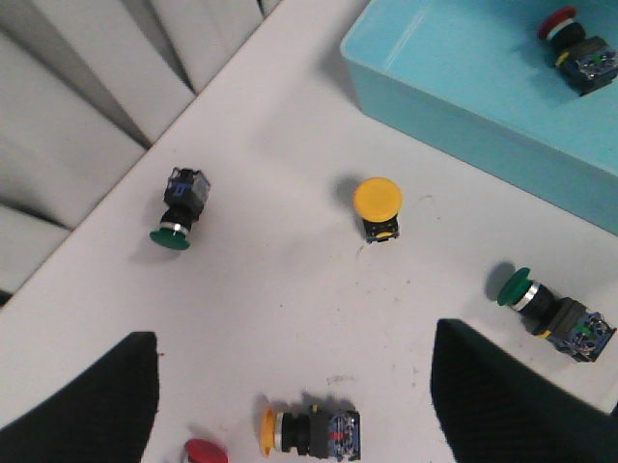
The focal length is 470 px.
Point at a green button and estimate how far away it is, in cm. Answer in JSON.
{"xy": [175, 240], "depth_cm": 44.2}
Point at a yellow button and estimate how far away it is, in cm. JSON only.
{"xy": [379, 198], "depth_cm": 38.1}
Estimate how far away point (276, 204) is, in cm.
47.2
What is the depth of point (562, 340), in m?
0.36
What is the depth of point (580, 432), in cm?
6.2
